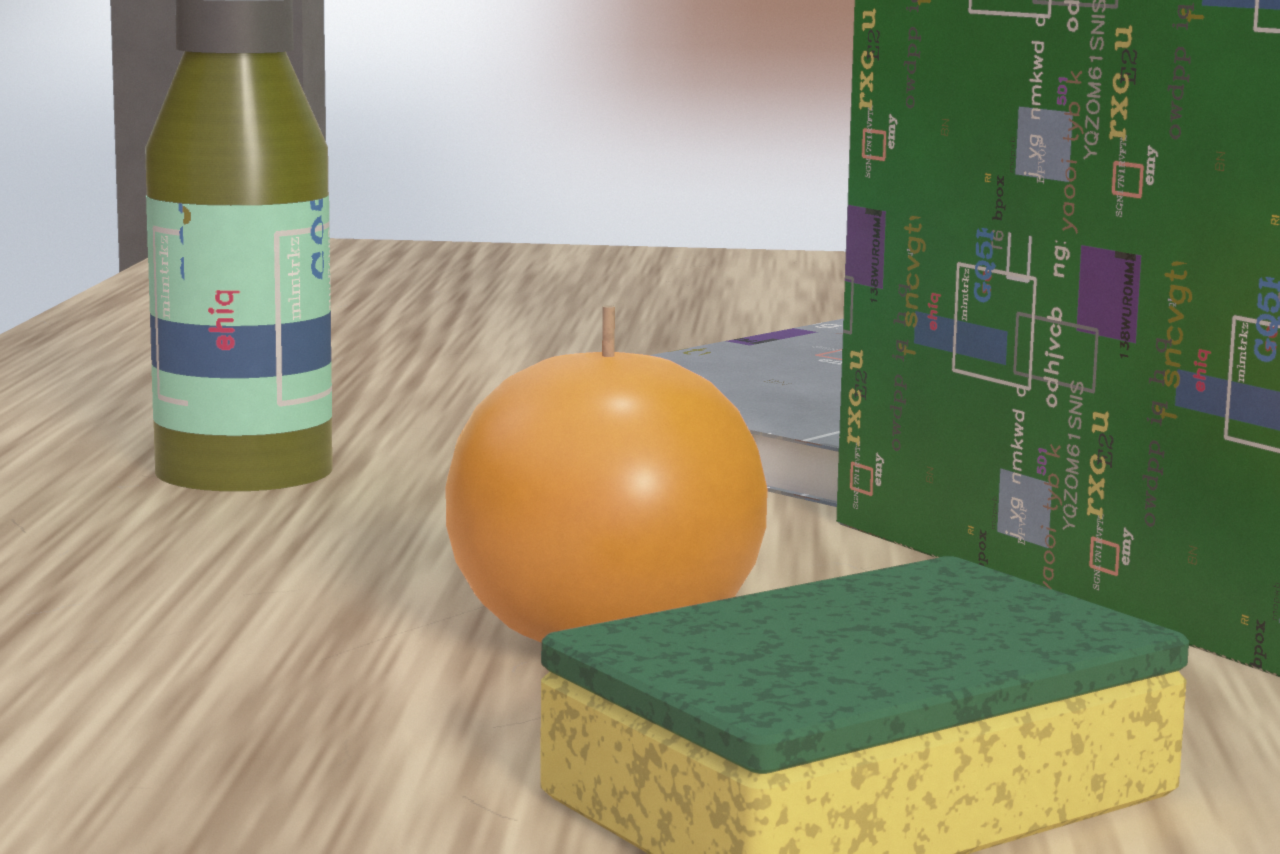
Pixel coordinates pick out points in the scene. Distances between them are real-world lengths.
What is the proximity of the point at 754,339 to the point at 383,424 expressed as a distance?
0.130 metres

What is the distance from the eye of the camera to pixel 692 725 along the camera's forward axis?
0.356 metres

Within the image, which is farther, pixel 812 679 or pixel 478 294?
pixel 478 294

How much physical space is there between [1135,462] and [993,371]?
0.152ft

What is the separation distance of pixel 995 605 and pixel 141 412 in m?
0.355

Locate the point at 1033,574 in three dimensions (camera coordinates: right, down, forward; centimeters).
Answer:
(8.9, 3.3, 52.1)

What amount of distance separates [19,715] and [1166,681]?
21.0cm

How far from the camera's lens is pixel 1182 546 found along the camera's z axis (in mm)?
483

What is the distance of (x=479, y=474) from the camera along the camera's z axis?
1.487 feet

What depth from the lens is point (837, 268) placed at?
0.997 meters

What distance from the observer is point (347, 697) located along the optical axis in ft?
1.461

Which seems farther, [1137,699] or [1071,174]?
[1071,174]

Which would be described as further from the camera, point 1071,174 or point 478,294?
point 478,294

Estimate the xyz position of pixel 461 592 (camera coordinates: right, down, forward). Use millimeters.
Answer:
(-40, 37, 515)

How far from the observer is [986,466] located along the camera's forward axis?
53.0 cm

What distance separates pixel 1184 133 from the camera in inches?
18.49

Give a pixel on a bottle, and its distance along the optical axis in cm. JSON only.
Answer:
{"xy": [239, 258], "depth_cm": 58.8}

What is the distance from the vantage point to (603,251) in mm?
1036
